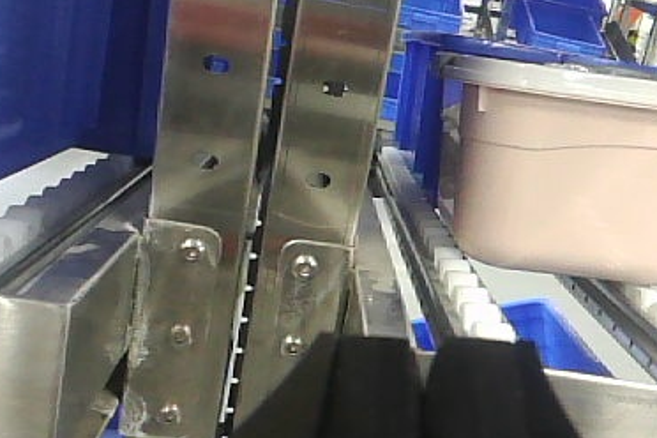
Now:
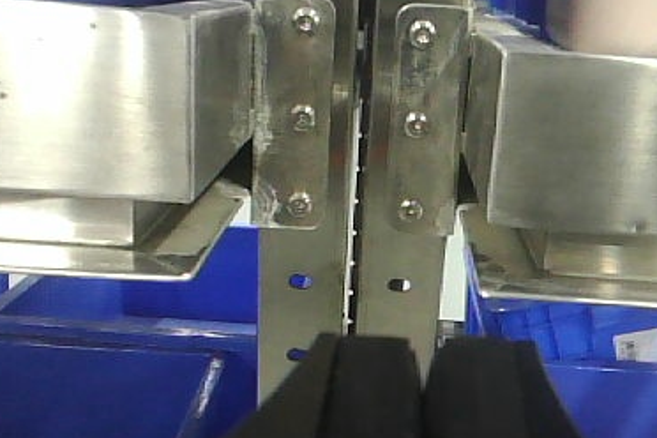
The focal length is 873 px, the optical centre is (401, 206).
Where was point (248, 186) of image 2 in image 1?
[119, 396]
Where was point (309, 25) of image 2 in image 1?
[195, 255]
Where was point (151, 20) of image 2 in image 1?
[26, 307]
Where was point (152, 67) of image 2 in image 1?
[23, 350]
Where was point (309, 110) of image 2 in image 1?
[188, 329]
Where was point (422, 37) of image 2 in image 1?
[304, 271]
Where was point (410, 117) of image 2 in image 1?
[287, 339]
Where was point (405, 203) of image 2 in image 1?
hidden
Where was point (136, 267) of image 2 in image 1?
out of view
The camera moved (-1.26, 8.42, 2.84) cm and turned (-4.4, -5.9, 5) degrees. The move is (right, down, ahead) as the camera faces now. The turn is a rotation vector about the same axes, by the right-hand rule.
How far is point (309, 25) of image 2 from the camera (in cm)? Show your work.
In image 1: (195, 255)
Lens distortion: small
With the camera's turn undone = (195, 255) rotated by (4.4, 5.9, -5) degrees = (290, 201)
Parallax in y = 201 - 25 = 176 px
Pixels from centre = 201 - 206 = -5 px
Depth = (focal length × move down - pixels from centre × move ahead) / parallax = (873 × 8.42 - (-5) × 2.84) / 176 = (7350.66 - (-14.2)) / 176 = 7364.86 / 176 = 41.8 cm
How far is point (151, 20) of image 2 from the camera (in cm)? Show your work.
In image 1: (26, 307)
Lens distortion: small
With the camera's turn undone = (26, 307) rotated by (4.4, 5.9, -5) degrees = (137, 264)
Parallax in y = 264 - 20 = 244 px
Pixels from centre = 264 - 206 = 58 px
Depth = (focal length × move down - pixels from centre × move ahead) / parallax = (873 × 8.42 - 58 × 2.84) / 244 = (7350.66 - 164.72) / 244 = 7185.94 / 244 = 29.5 cm
